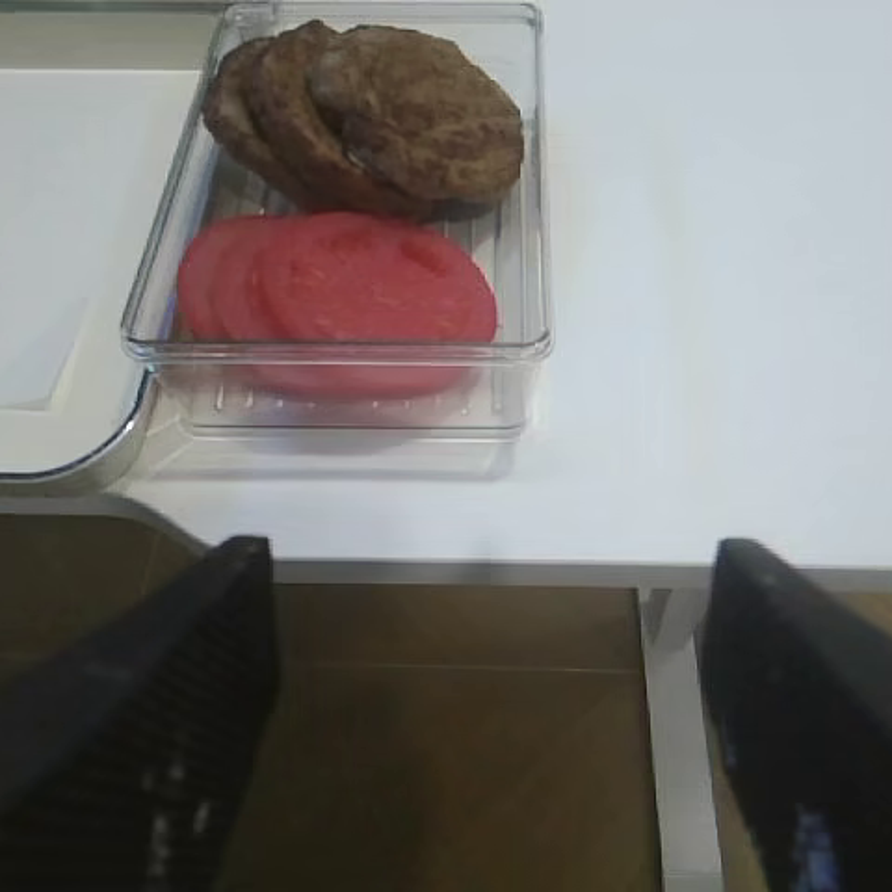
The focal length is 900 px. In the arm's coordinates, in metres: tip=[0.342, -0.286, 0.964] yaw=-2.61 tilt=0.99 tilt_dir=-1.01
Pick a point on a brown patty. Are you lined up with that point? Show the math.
Brown patty: at (419, 112)
Spot straight below the gripper: (516, 827)
Offset right in the image ≈ -0.033 m
Offset up in the image ≈ 0.244 m
Image right, in the arm's axes = (cos(yaw), sin(yaw)) = (cos(-2.61), sin(-2.61)) = (-0.862, -0.507)
Image up, in the arm's axes = (-sin(yaw), cos(yaw)) = (0.507, -0.862)
Move = offset right × image right + offset up × image up = -0.033 × (-0.862, -0.507) + 0.244 × (0.507, -0.862) = (0.152, -0.194) m
Target = tip + move = (0.342, -0.286) + (0.152, -0.194) = (0.494, -0.480) m
Length of the move = √(0.152² + (-0.194)²) = 0.246 m
Lined up (within 0.02 m)? 0.246 ≥ 0.02, so no
